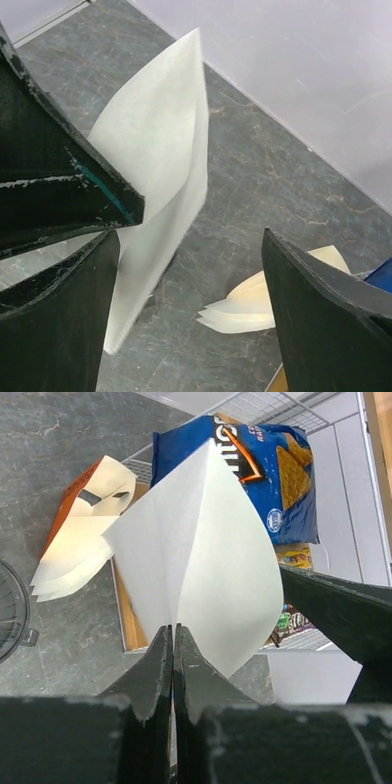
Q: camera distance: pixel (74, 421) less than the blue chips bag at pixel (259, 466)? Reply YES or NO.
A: NO
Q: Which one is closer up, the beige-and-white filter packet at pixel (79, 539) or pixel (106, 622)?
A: the beige-and-white filter packet at pixel (79, 539)
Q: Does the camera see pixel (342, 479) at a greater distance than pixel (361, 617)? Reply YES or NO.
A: YES
